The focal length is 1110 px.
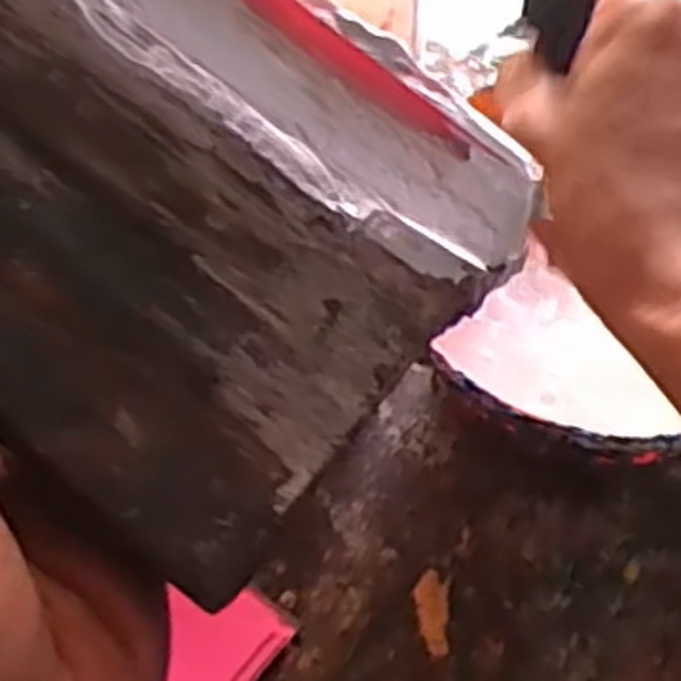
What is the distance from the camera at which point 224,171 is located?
0.216 m

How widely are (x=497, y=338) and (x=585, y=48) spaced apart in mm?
145

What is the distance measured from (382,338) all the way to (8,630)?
8.5cm

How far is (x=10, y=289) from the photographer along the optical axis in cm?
22.8

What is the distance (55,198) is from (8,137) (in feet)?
0.052

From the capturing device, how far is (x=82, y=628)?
224 mm

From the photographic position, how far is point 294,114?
0.723 ft

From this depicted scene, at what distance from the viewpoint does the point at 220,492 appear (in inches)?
9.14

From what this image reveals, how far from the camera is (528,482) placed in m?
0.440

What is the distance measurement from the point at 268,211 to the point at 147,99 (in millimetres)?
32

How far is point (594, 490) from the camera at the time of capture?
0.436 meters

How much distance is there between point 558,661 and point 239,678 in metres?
0.132

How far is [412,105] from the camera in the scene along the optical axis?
21.6cm

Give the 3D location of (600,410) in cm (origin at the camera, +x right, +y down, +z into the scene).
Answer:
(10.1, 2.7, 42.2)

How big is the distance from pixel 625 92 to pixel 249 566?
16.6cm

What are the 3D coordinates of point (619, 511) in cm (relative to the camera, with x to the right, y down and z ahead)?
(11.0, 6.7, 43.3)

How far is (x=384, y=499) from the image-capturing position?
1.449 ft

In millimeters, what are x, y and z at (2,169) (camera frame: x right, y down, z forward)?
(-67, -34, 224)
